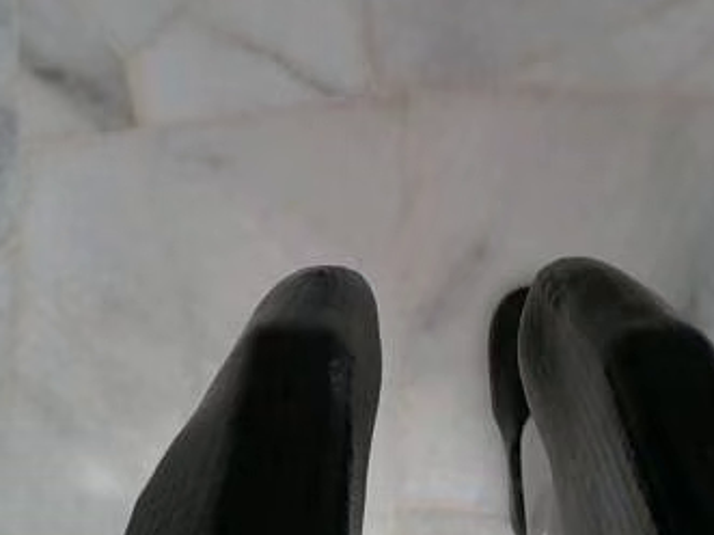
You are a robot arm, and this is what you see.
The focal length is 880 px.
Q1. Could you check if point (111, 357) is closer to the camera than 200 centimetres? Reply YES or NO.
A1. YES

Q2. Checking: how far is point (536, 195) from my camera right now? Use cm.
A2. 66.4 centimetres

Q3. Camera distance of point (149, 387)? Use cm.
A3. 70.4 centimetres

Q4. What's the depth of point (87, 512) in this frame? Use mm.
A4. 711 millimetres

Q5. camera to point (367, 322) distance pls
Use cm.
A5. 8.7 centimetres

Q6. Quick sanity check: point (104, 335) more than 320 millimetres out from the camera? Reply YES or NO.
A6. YES

